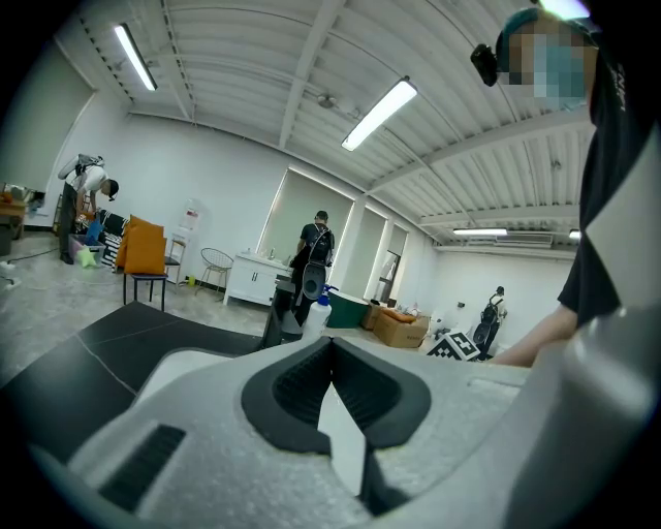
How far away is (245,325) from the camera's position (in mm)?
1717

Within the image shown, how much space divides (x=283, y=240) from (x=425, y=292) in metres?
4.271

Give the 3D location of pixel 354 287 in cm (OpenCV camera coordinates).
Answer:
(55.5, 61.9, 356.1)

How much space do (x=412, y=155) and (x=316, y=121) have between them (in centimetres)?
154.8

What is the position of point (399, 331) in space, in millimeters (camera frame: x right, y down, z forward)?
(1144, 1175, 2366)

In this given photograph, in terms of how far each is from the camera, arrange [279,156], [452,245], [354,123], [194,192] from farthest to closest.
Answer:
[452,245] → [279,156] → [194,192] → [354,123]

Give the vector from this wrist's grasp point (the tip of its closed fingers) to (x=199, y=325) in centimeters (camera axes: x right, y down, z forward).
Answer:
(-33.9, 11.1, 20.0)

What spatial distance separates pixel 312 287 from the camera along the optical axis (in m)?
1.980

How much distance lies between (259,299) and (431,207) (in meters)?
3.944

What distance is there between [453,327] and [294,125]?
5650mm

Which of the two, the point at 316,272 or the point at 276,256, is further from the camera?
the point at 276,256

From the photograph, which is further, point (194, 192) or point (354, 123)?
point (194, 192)

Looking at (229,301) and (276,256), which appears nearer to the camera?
(229,301)

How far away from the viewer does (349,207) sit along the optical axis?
3399 mm

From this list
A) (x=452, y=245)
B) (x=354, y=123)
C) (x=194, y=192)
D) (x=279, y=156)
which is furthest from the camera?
(x=452, y=245)

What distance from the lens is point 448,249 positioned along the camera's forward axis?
3986mm

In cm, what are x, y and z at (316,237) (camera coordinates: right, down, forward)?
(-18.1, -30.6, 196.4)

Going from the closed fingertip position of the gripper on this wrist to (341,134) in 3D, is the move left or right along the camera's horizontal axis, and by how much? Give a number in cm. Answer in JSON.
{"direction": "right", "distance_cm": 15.6}

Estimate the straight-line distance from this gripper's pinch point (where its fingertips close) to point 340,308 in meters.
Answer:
2.596

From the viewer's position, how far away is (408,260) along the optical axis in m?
4.013

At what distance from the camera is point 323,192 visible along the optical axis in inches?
122.84

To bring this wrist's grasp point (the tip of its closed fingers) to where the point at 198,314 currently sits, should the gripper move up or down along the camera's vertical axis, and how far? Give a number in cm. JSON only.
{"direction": "down", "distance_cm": 60.0}

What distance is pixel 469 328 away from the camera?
116.69 inches

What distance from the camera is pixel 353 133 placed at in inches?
62.14

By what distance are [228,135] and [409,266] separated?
5143 millimetres

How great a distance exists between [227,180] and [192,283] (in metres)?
1.893

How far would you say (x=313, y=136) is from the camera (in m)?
2.217
